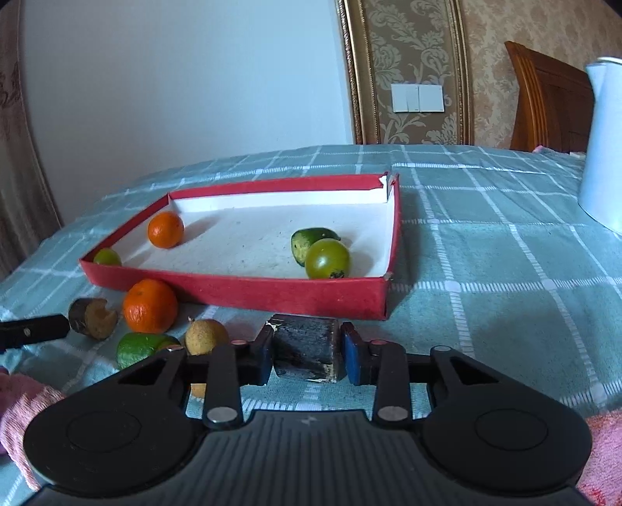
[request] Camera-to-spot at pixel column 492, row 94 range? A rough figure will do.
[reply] 30 inches.
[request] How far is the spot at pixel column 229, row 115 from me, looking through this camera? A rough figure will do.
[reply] 32 inches.
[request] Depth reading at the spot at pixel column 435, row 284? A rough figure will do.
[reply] 8 inches.
